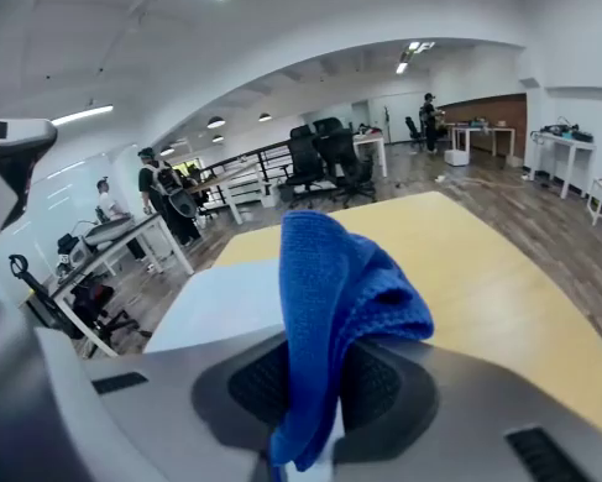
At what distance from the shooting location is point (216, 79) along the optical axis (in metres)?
2.576

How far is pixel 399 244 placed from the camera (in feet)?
1.024

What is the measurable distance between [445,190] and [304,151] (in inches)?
83.01

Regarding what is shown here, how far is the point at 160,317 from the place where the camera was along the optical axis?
152.2cm

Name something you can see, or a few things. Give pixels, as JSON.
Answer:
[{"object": "blue cloth", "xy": [339, 284]}]

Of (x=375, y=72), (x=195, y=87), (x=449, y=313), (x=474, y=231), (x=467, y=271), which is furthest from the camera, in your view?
(x=375, y=72)

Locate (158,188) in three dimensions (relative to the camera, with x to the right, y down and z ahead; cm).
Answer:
(-200.9, -70.6, 227.2)

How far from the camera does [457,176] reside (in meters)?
2.326

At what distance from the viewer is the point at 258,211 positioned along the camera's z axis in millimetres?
3195

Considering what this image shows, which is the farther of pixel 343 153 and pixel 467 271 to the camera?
pixel 343 153

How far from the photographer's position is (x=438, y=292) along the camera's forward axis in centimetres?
20.6

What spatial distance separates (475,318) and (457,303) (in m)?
0.029

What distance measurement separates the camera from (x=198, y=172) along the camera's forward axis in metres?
3.550

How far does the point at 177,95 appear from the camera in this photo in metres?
2.919

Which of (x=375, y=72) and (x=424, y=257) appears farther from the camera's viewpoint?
(x=375, y=72)

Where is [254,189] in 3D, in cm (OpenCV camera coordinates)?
(-104.6, -111.8, 399.9)

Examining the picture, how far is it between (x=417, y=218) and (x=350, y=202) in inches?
85.29

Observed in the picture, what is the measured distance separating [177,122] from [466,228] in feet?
16.221
